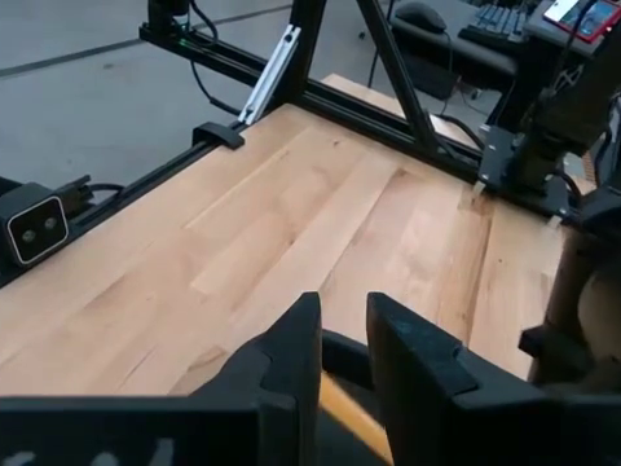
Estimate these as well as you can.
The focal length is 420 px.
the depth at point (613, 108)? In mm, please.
459
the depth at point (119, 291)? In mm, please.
322
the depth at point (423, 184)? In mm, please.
555
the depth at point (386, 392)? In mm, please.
91
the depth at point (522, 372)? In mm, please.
359
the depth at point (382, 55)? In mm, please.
558
